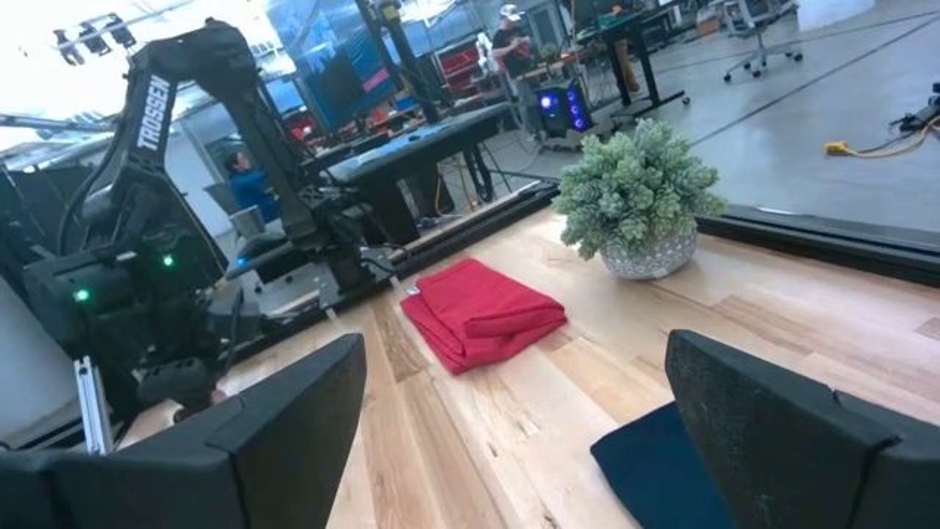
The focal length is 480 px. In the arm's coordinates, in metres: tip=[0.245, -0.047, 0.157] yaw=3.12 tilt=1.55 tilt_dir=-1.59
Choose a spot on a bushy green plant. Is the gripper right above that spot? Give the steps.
Bushy green plant: at (632, 200)
Spot straight below the gripper: below the image
Error right in the image: about 0.105 m
Error up in the image: about 0.299 m
Image right, in the arm's axes = (cos(yaw), sin(yaw)) = (cos(3.12), sin(3.12)) = (-1.000, 0.022)
Image up, in the arm's axes = (-sin(yaw), cos(yaw)) = (-0.022, -1.000)
Move = error right * image right + error up * image up = 0.105 * (-1.000, 0.022) + 0.299 * (-0.022, -1.000) = (-0.112, -0.297) m
Target = tip + move = (0.245, -0.047) + (-0.112, -0.297) = (0.133, -0.344) m
Distance to move = sqrt((-0.112)^2 + (-0.297)^2) = 0.317 m
Lined up (within 0.02 m)? 0.317 >= 0.02, so no
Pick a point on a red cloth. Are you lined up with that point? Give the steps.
Red cloth: at (472, 340)
Spot straight below the gripper: below the image
Error right in the image: about -0.069 m
Error up in the image: about 0.305 m
Image right, in the arm's axes = (cos(yaw), sin(yaw)) = (cos(3.12), sin(3.12)) = (-1.000, 0.022)
Image up, in the arm's axes = (-sin(yaw), cos(yaw)) = (-0.022, -1.000)
Move = error right * image right + error up * image up = -0.069 * (-1.000, 0.022) + 0.305 * (-0.022, -1.000) = (0.062, -0.307) m
Target = tip + move = (0.245, -0.047) + (0.062, -0.307) = (0.307, -0.354) m
Distance to move = sqrt(0.062^2 + (-0.307)^2) = 0.313 m
Lined up (within 0.02 m)? 0.313 >= 0.02, so no
